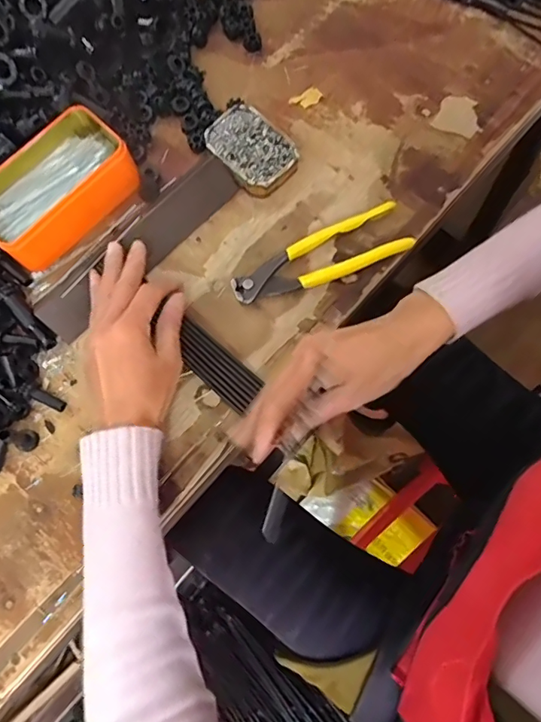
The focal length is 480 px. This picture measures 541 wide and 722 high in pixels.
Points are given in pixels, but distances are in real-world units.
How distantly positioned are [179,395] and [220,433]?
49 mm

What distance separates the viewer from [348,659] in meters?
0.448

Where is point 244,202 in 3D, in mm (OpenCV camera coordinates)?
(-24, -151, 472)

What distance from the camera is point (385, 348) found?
13.64 inches

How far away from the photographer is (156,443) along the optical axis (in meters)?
0.369

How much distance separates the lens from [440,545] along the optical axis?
0.495 metres

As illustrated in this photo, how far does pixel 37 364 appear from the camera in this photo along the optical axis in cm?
44.2

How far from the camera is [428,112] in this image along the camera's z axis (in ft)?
1.566

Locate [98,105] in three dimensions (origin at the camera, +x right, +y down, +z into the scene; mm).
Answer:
(-165, -246, 480)

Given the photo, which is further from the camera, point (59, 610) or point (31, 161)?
point (31, 161)

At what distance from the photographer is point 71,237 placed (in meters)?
0.468

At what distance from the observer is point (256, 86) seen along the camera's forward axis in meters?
0.507

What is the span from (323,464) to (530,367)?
0.479 meters

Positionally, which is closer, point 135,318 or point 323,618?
point 135,318

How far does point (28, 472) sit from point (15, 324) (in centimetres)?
13.1

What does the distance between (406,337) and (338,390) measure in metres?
0.062

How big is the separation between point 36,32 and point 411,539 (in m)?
1.041

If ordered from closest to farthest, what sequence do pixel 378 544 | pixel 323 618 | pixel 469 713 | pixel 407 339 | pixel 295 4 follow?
pixel 469 713 < pixel 407 339 < pixel 323 618 < pixel 295 4 < pixel 378 544

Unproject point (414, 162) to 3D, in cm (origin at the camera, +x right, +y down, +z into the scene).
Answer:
(13.8, -18.9, 46.5)

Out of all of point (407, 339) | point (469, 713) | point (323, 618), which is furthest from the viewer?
point (323, 618)

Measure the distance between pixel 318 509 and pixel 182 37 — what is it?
0.882 meters

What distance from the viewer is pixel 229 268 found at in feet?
1.498

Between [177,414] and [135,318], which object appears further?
[177,414]
